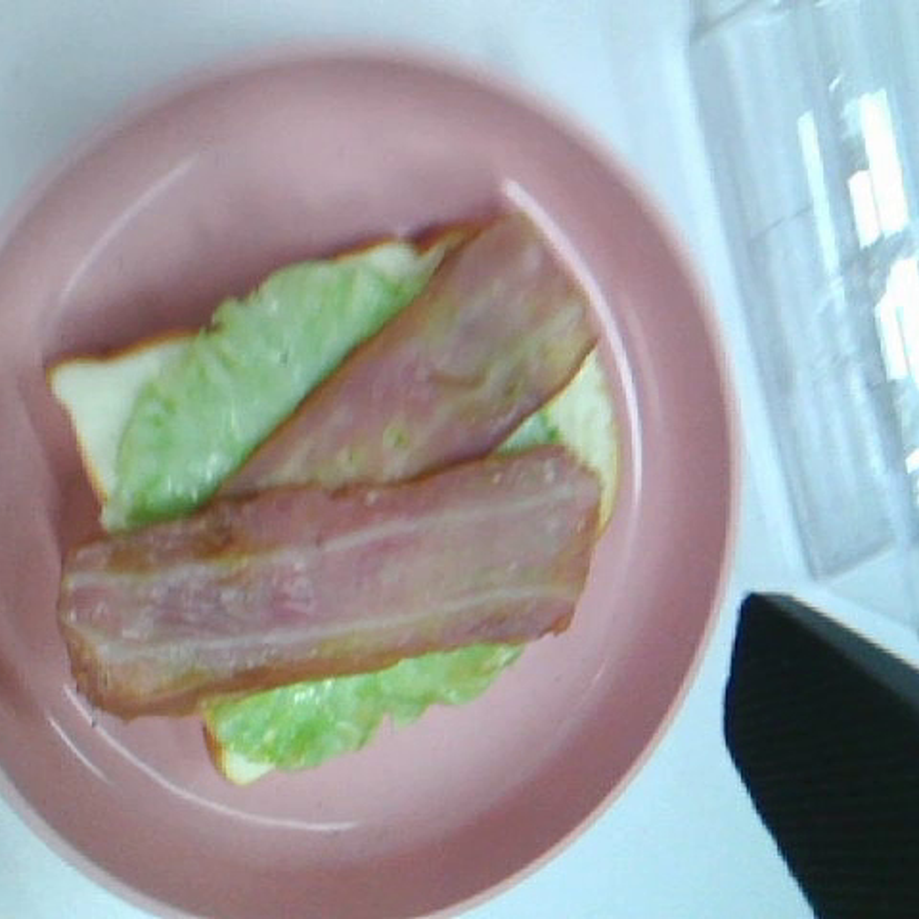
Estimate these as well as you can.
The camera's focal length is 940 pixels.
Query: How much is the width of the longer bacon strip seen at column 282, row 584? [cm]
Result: 5
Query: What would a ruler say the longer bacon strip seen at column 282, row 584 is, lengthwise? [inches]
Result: 5
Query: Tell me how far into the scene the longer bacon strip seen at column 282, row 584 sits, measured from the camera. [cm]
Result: 22
